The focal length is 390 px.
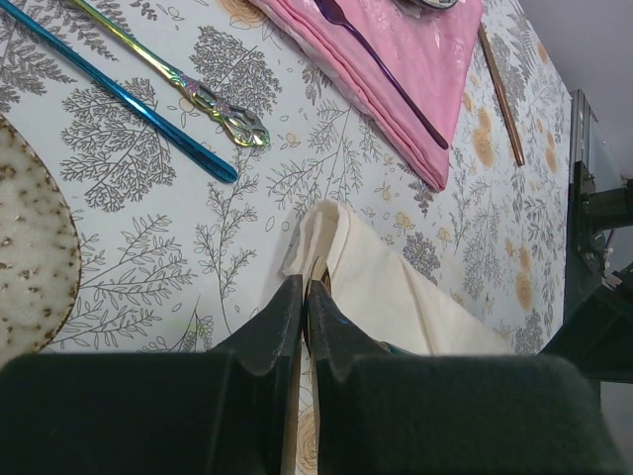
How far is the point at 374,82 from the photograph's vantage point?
29.9 centimetres

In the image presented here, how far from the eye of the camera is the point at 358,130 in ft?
1.010

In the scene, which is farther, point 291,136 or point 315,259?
point 291,136

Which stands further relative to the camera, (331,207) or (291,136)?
(291,136)

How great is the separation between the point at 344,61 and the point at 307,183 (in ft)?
0.327

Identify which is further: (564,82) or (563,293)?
(564,82)

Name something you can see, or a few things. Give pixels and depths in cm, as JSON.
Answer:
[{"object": "speckled disc", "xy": [31, 237], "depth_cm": 15.5}, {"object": "rainbow spoon", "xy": [198, 95], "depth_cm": 22.0}, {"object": "blue spoon", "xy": [148, 114], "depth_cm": 19.9}]

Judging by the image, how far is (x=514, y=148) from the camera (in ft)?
1.633

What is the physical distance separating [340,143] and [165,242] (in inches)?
6.10

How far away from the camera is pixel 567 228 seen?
57.4 centimetres

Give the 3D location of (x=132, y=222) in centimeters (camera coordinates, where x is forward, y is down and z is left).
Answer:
(18.7, -0.9, 8.6)

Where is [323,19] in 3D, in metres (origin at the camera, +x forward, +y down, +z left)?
(0.299, -0.172, -0.012)

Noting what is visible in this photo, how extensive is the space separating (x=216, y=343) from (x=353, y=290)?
3.54 inches

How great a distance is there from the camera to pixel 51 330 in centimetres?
15.1

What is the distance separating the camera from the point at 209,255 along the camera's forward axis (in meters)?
0.210

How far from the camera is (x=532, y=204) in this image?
1.659ft

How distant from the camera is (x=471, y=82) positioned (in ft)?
1.495

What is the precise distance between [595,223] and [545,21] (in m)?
0.364
